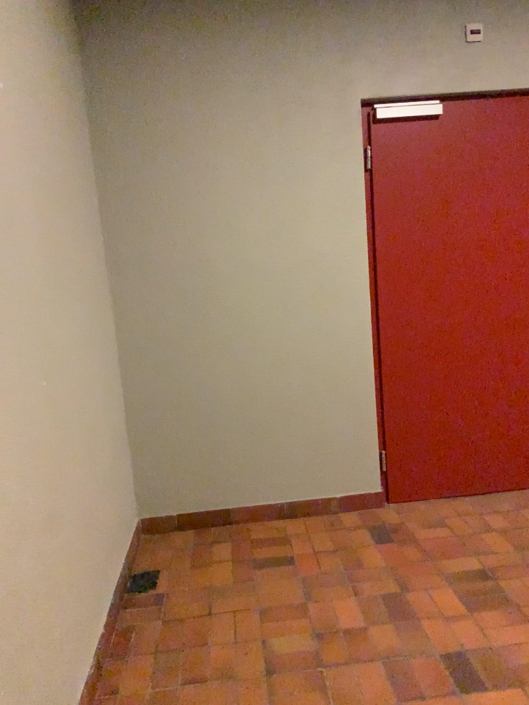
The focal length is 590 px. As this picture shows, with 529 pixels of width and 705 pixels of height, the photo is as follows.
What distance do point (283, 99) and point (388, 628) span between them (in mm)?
2448

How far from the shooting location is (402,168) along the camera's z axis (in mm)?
3064

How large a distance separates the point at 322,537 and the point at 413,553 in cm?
47

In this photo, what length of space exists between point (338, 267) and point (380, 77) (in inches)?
38.4

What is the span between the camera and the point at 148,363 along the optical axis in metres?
3.08

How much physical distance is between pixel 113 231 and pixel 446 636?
2333 mm

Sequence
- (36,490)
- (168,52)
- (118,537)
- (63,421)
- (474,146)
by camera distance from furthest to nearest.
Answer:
(474,146) > (168,52) > (118,537) > (63,421) > (36,490)

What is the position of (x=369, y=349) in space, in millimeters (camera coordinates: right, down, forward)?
(572, 27, 3160)

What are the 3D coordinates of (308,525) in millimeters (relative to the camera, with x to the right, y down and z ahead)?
(241, 965, 3115)

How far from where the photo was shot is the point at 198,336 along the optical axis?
3.08m

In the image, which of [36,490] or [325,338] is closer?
[36,490]

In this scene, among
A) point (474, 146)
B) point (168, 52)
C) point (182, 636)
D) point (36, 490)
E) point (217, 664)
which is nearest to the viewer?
point (36, 490)

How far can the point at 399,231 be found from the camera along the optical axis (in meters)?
3.11

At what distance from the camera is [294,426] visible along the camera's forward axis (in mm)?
3189

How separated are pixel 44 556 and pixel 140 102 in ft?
7.16

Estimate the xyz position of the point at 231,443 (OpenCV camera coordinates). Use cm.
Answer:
(-17, 54, 318)

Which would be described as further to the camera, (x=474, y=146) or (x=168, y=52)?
(x=474, y=146)

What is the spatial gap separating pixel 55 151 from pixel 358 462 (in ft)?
7.14

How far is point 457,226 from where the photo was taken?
123 inches

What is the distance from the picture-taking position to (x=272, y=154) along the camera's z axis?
2.98 m

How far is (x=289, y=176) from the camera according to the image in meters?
3.00

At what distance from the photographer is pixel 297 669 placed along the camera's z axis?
204 cm

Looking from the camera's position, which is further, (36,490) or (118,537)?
(118,537)
